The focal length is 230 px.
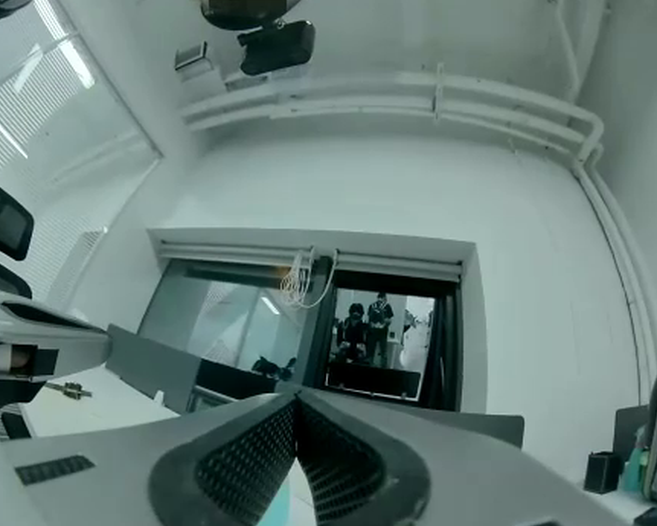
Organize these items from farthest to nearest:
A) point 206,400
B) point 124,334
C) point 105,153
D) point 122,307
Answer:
point 206,400 > point 122,307 > point 105,153 > point 124,334

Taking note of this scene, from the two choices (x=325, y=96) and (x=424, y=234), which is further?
(x=325, y=96)

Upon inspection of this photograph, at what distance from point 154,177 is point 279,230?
1174mm

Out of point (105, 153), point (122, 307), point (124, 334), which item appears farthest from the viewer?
point (122, 307)

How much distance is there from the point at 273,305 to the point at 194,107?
5.788 ft

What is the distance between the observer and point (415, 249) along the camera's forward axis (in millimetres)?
1185

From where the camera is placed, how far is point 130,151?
122.0cm

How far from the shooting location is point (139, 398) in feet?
2.126

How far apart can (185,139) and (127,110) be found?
56.4 centimetres

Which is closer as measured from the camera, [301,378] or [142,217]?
[301,378]

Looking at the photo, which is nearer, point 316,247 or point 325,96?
point 316,247

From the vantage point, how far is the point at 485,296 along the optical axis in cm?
92.5

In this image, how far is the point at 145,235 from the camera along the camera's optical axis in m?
1.419

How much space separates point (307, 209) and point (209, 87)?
1.496 metres

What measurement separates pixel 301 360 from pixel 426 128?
6.207ft

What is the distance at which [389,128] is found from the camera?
5.614ft

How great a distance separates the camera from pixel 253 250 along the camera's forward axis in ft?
4.538

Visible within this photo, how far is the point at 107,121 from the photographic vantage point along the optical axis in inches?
39.64

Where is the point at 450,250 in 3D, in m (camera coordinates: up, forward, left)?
(0.068, 1.142, -0.627)

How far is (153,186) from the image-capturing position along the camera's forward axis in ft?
4.713

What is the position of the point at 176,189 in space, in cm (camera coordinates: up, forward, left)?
(63.9, 164.9, 125.4)

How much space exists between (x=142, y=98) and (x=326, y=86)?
1367 mm

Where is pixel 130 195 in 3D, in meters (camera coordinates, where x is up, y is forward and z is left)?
(0.510, 1.269, 1.385)
